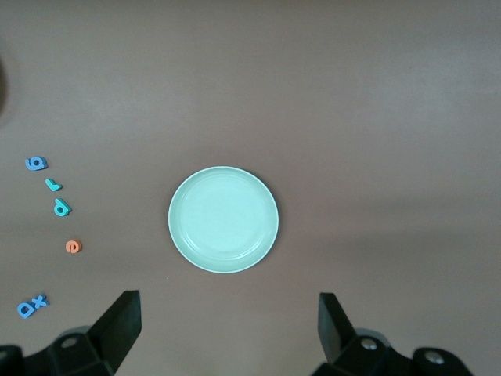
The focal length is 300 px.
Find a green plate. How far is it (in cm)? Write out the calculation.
Pixel: (222, 219)
Edges: (167, 219), (279, 219)
Apparent size = 279 - 167 = 112 px
Actual size ≈ 20.1 cm
Distance = focal length × actual size / apparent size = 300 × 20.1 / 112 = 53.8 cm
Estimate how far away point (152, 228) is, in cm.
57.7
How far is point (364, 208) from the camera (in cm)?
55.7
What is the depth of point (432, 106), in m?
0.524
